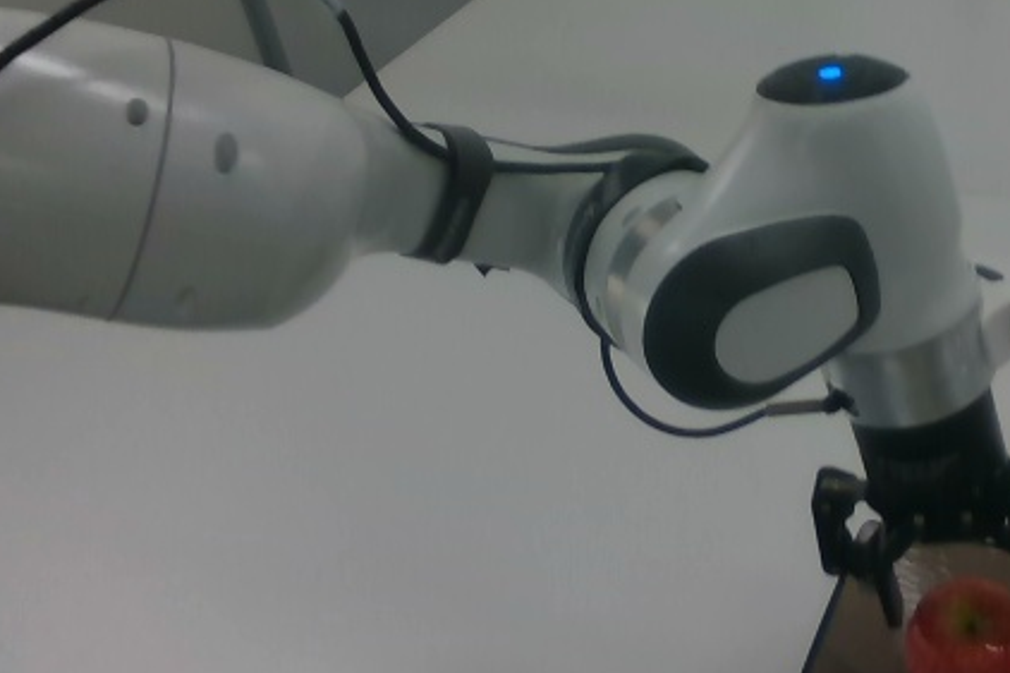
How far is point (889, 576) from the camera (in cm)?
82.1
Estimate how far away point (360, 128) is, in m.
0.59
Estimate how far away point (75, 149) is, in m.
0.49
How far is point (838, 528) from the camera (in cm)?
79.4
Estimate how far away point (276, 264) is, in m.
0.53
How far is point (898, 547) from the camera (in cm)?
78.5
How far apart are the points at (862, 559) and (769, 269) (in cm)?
26.3
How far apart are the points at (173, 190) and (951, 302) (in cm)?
35.8
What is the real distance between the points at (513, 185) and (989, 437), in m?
0.27
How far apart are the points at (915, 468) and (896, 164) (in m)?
0.17
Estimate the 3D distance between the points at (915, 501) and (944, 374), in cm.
8.3
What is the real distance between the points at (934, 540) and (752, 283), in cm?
24.5
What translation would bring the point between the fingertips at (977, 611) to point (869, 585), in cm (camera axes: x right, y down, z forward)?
-6.1, -1.5, -0.2
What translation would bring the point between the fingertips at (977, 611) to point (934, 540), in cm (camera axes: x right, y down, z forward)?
-3.1, -4.8, -3.7
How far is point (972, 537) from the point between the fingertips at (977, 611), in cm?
6.8
